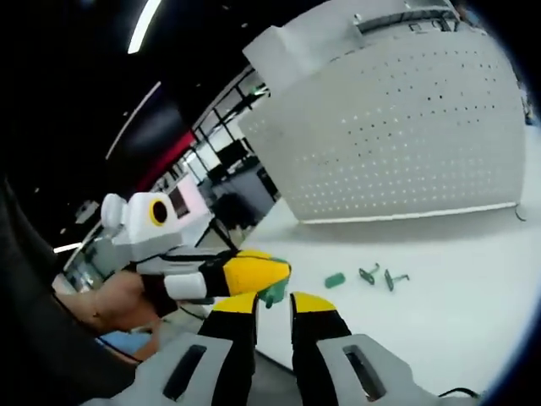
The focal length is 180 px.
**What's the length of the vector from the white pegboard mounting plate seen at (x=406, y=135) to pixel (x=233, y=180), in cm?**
253.4 centimetres

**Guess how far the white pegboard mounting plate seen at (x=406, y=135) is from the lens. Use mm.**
243 millimetres

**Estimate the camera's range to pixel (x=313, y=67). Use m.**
1.992 metres

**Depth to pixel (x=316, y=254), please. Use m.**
0.435 metres

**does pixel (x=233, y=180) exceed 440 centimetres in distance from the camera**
No

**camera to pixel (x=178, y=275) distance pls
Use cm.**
11.3 centimetres

